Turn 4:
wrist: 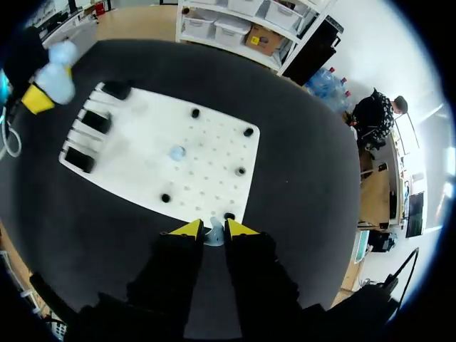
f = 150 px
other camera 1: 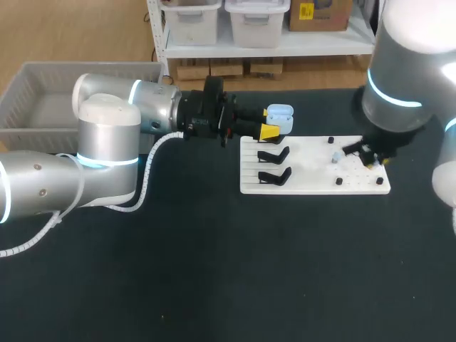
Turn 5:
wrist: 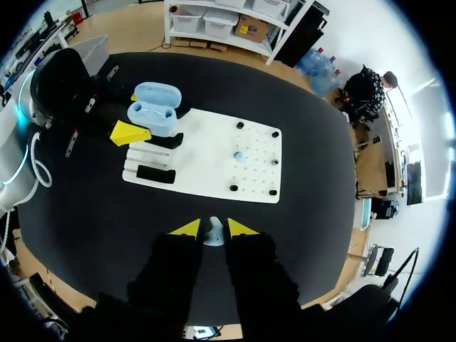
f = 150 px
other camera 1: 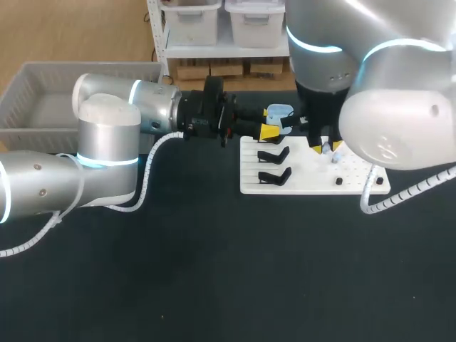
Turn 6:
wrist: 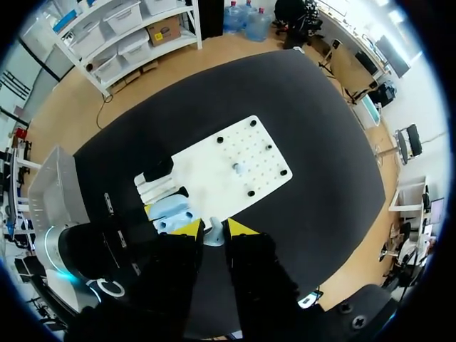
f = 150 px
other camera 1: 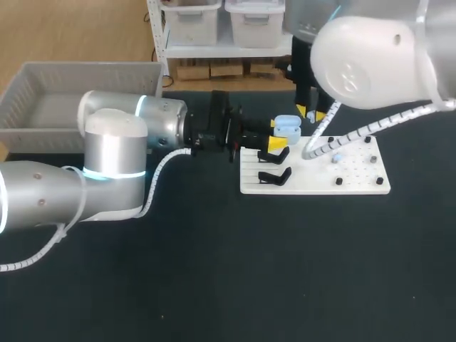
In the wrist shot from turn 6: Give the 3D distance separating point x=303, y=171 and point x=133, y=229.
394 millimeters

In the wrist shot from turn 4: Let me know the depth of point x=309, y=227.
213 millimeters

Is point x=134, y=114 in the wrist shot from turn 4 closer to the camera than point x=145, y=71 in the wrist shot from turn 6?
yep

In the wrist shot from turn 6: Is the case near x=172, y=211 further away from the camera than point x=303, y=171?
nope

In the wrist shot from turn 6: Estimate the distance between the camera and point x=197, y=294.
241 millimeters

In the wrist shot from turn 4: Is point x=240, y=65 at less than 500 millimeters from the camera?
yep

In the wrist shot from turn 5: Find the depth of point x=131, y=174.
229 millimeters

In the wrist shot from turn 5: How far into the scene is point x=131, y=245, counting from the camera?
212 millimeters

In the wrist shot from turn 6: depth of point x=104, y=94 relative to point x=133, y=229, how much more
845 millimeters

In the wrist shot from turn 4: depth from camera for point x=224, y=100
230 millimeters

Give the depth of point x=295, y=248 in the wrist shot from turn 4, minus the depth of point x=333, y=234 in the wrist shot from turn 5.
-105 millimeters

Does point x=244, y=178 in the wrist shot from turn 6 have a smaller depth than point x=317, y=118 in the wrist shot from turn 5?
yep

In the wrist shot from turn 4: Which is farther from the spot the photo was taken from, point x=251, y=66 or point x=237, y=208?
point x=251, y=66

